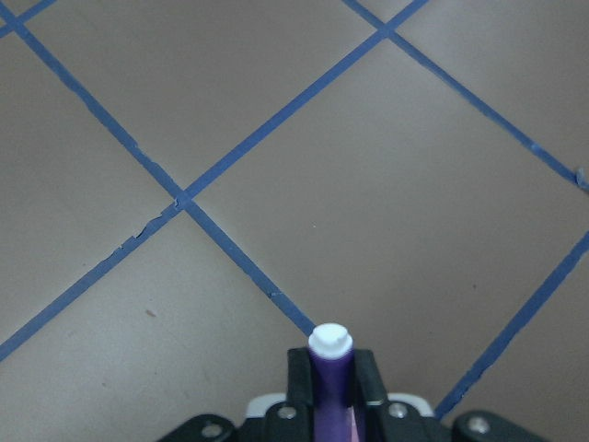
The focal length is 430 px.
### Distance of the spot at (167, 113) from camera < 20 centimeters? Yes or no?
no

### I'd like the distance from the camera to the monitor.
I don't see the monitor anywhere in the frame.

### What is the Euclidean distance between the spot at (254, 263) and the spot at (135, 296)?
9.0 centimeters

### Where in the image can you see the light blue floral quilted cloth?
I can't find the light blue floral quilted cloth in this picture.

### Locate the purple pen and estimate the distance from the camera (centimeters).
(330, 385), 14.5 centimeters

